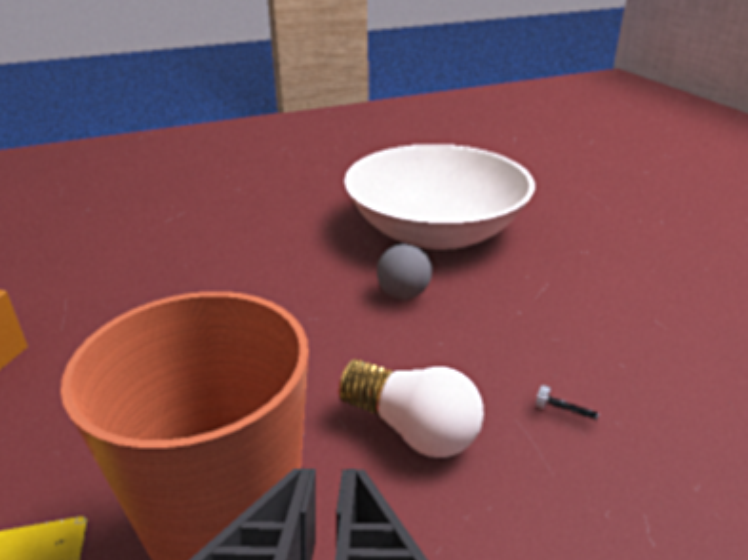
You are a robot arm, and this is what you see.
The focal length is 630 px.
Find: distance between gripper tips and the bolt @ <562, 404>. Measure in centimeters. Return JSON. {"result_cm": 26.3}
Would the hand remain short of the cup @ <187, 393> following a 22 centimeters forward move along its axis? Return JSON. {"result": false}
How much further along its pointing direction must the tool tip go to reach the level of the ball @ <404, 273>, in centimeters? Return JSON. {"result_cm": 31.9}
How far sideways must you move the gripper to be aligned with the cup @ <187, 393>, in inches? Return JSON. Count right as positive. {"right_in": -3.0}
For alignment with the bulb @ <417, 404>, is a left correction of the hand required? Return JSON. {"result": false}
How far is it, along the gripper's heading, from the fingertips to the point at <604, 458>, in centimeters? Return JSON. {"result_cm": 20.4}
